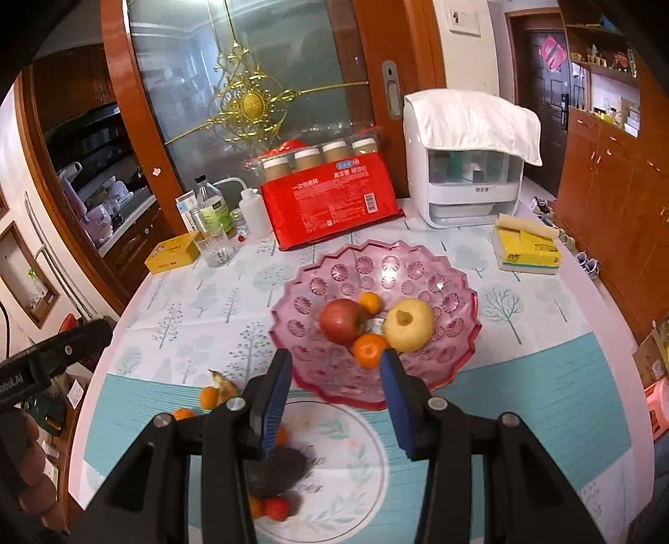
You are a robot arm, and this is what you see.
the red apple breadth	2.4 inches
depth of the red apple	13.1 inches
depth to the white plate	8.8 inches
